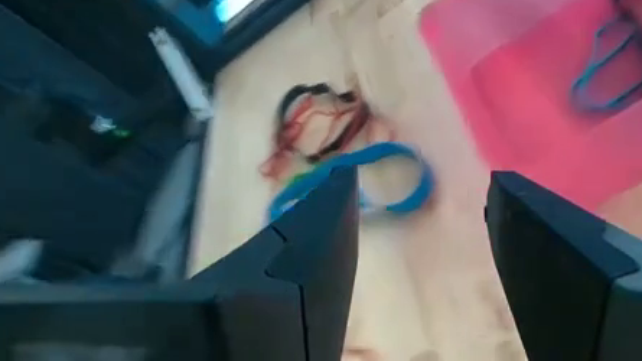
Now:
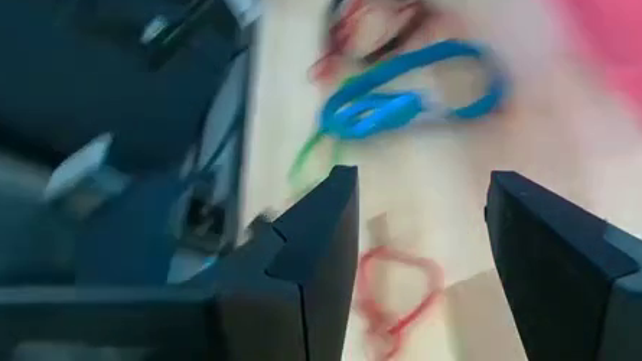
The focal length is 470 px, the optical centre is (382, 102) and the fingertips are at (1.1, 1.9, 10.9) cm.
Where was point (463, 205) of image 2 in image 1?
[397, 295]
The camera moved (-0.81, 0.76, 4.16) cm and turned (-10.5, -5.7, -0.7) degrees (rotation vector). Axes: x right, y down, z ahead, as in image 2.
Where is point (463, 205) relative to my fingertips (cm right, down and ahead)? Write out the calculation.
Match in image 1: (397, 295)
Lens distortion: small
Corrected for the turn = (397, 295) rotated by (10.5, 5.7, 0.7) degrees = (440, 202)
Parallax in x = 440 − 463 = -23 px
Pixels from centre = 440 − 382 = 58 px
Depth = (focal length × move right − pixels from centre × move ahead) ÷ parallax = (470 × (-0.81) − 58 × 4.16) ÷ (-23) = (-380.7 − 241.28) ÷ (-23) = -621.98 ÷ (-23) = 27.0 cm
Right of the camera = (x − centre x) × depth ÷ focal length = (463 − 382) × 27.0 ÷ 470 = 4.7 cm
Down from the camera = (y − centre y) × depth ÷ focal length = (205 − 102) × 27.0 ÷ 470 = 5.9 cm
From the fingertips = (right, down, depth) − fingertips = (4.7, 5.9, 27.0) − (1.1, 1.9, 10.9) = (3.6, 4.0, 16.1) cm
Between the fingers? no
